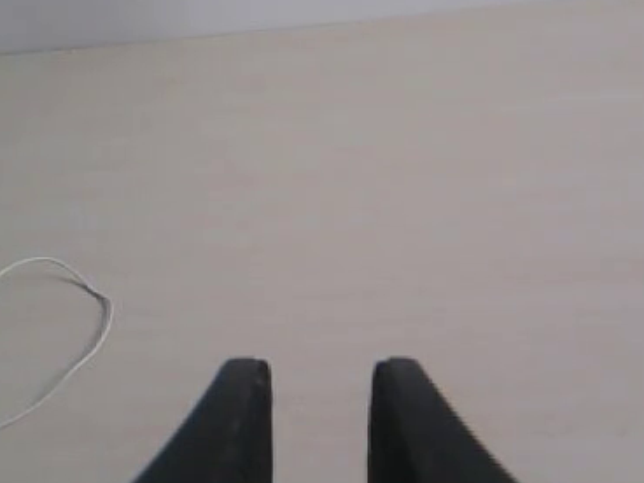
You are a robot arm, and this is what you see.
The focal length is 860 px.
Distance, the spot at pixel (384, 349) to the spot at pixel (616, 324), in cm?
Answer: 10.4 cm
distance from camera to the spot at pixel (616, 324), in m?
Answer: 0.390 m
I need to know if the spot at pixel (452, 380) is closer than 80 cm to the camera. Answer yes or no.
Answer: yes
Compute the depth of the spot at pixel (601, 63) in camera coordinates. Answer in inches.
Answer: 23.1 in
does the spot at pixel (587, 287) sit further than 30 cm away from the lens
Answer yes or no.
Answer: yes
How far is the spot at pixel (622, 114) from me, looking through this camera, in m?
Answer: 0.532 m
